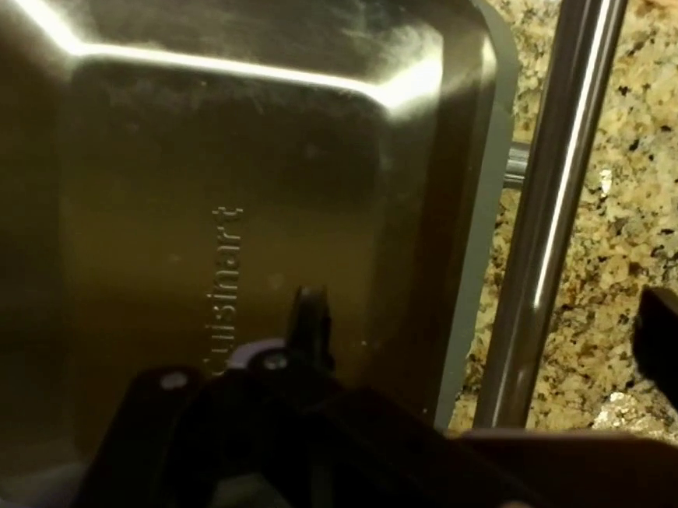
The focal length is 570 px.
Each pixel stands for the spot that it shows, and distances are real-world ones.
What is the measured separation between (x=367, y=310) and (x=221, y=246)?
0.227 ft

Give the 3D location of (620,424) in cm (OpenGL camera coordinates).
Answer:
(22.9, -13.9, -44.9)

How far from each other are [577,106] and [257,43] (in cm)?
12.2

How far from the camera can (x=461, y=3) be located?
0.24 m

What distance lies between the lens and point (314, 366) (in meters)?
0.12

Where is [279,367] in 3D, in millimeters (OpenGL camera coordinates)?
(-12, -23, -116)

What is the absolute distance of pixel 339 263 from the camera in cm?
24.9

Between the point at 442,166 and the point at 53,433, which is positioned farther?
the point at 53,433

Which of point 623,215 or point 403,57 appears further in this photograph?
point 623,215

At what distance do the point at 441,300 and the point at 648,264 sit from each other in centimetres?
22.8

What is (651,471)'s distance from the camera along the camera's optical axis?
3.31 inches

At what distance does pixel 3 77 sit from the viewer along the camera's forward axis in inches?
9.05

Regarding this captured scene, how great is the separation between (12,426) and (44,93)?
160mm

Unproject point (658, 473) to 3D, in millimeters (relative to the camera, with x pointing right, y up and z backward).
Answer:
(48, -33, -83)

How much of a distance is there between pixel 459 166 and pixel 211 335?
5.22 inches

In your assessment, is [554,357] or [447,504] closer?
[447,504]

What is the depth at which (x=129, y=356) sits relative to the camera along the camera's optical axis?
0.843ft

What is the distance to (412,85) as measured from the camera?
0.769ft

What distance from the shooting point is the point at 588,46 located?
0.568ft

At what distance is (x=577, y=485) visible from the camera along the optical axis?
0.08 meters

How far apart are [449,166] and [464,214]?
0.03 meters

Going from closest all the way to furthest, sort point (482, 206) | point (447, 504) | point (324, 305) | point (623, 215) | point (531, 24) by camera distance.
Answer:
point (447, 504) → point (324, 305) → point (482, 206) → point (531, 24) → point (623, 215)

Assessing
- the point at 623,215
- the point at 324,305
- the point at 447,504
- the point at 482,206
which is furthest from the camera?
the point at 623,215
